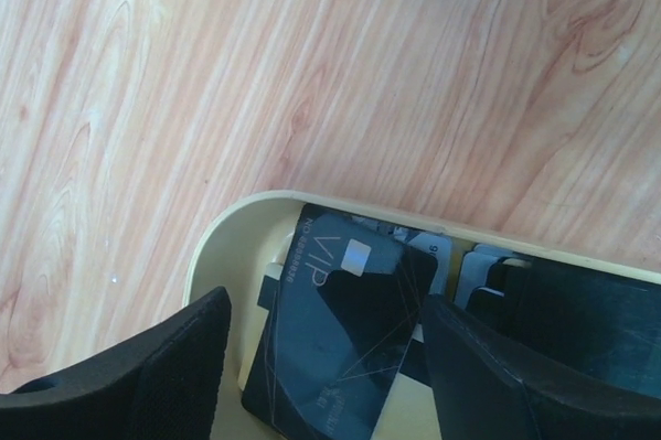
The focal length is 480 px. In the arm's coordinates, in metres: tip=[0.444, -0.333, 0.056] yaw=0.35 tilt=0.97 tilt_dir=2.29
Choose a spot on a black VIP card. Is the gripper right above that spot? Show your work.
Black VIP card: pixel (356, 277)
Where the gripper would land: (348, 295)
Error right in the image ≈ 0.003 m
Error up in the image ≈ 0.006 m
Image right, in the arm's axes = (cos(yaw), sin(yaw)) = (cos(0.35), sin(0.35)) = (0.939, 0.343)
Image up, in the arm's axes = (-sin(yaw), cos(yaw)) = (-0.343, 0.939)
Move = error right × image right + error up × image up = 0.003 × (0.939, 0.343) + 0.006 × (-0.343, 0.939) = (0.001, 0.007) m
Target = tip + move = (0.444, -0.333) + (0.001, 0.007) = (0.445, -0.326) m
Length of the move = √(0.001² + 0.007²) = 0.007 m
Lined up (within 0.02 m)? 0.007 < 0.02, so yes
